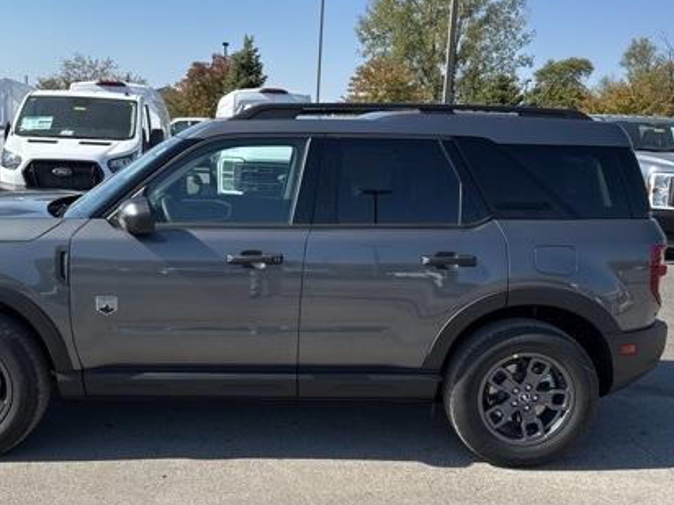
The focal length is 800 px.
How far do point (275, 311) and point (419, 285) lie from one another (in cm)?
74

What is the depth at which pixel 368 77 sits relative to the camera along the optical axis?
45696 mm

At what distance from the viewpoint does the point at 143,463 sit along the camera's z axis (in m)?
4.04

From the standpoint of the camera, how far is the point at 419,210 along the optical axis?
4.16 metres

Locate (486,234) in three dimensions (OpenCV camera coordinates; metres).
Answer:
(0.77, -0.09, 4.13)

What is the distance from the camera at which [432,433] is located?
4.63 meters

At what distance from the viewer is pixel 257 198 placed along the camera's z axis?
4135 mm

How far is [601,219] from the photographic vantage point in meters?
4.27

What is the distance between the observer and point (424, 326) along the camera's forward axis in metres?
4.08

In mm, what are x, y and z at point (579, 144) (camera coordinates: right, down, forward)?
(1295, -576, 4323)

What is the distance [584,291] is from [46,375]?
2792 millimetres

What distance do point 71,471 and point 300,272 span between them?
4.99ft

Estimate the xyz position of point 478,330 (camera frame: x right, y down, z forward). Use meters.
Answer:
(0.74, 0.41, 4.20)

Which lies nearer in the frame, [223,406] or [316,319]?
[316,319]

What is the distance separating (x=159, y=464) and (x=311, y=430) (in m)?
0.95

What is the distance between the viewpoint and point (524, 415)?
4.22 metres

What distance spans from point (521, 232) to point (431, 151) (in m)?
0.63

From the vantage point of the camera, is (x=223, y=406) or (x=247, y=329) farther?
(x=223, y=406)

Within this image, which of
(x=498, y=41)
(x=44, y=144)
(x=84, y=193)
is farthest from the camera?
(x=498, y=41)

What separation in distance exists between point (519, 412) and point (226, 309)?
163 cm

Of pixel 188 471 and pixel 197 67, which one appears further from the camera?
pixel 197 67

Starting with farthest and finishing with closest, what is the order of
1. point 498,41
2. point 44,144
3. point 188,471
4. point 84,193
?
point 498,41 > point 44,144 > point 84,193 > point 188,471

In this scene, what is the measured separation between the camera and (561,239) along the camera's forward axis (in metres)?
4.18
